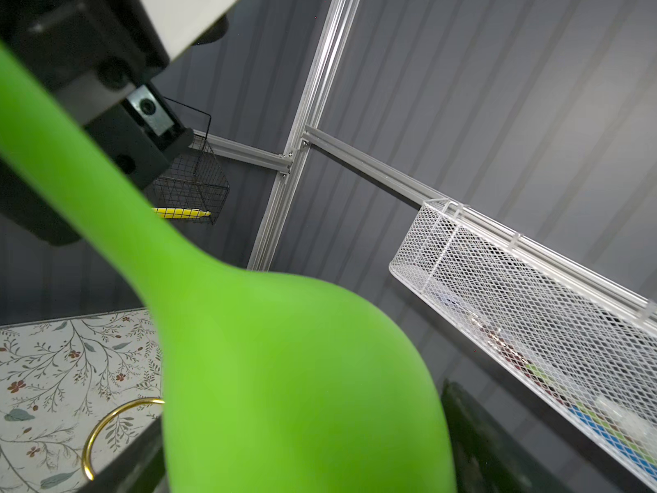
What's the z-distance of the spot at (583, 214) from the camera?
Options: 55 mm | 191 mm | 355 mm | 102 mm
355 mm
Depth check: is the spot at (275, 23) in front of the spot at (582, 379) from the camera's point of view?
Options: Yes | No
No
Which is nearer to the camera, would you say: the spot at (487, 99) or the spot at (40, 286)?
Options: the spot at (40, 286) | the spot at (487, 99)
the spot at (487, 99)
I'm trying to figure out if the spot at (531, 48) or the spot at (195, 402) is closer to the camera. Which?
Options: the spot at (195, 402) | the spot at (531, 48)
the spot at (195, 402)
